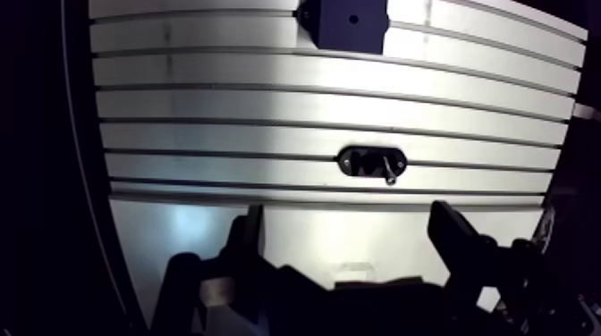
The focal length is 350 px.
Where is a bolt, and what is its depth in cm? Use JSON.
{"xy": [389, 172], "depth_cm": 46.0}
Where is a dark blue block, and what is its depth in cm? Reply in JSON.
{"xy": [349, 20], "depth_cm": 34.4}
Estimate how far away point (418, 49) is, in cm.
42.1
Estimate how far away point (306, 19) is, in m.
0.40
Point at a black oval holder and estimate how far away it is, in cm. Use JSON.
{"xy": [371, 163], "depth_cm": 48.3}
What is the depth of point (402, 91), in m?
0.45
